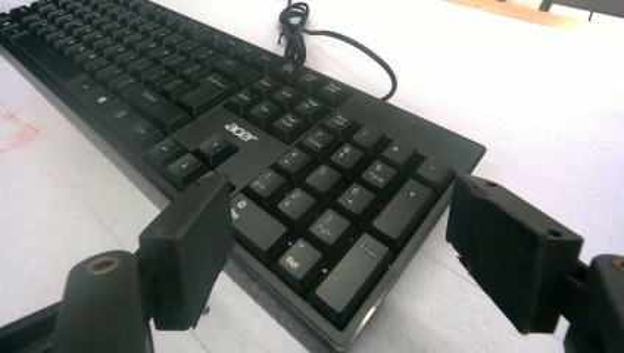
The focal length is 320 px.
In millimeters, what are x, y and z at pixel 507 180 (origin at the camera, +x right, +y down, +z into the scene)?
(113, 3, 184)

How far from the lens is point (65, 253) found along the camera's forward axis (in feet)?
0.502

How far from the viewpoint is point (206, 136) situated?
0.182 m

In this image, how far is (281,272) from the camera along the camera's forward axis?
12.6cm

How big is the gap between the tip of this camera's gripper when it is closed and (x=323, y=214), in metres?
0.031

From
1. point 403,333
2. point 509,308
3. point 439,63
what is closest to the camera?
point 509,308

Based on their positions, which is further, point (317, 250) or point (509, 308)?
point (317, 250)

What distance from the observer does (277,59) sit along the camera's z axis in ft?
0.747

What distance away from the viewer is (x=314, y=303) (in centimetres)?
12.0

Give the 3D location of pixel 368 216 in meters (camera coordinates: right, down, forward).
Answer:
(0.026, 0.019, 0.145)

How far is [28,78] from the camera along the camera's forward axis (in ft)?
0.853

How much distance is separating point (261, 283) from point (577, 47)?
34.8 cm

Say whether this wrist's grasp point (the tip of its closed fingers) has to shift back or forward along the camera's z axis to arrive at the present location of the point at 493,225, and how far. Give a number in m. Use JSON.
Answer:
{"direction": "back", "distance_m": 0.032}

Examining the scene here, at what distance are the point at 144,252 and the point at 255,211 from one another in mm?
80

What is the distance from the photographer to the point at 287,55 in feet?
0.894

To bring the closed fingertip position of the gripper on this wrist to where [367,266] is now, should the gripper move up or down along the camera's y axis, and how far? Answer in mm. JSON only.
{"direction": "down", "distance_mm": 29}

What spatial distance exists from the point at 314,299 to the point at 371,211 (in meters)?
0.048

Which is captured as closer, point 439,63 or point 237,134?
point 237,134

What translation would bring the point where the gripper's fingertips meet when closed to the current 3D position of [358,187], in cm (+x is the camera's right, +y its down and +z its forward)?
(1.3, -0.1, 3.8)

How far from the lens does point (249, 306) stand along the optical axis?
0.134m

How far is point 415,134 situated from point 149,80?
177mm

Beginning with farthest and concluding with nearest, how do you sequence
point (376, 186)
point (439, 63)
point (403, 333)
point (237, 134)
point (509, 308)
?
point (439, 63) → point (237, 134) → point (376, 186) → point (403, 333) → point (509, 308)

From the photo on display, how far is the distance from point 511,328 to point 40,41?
0.376 m

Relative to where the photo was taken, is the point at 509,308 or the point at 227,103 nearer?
the point at 509,308

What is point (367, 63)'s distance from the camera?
267 millimetres

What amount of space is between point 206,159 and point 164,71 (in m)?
0.095

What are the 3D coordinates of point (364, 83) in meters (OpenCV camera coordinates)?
(0.041, -0.072, 0.247)
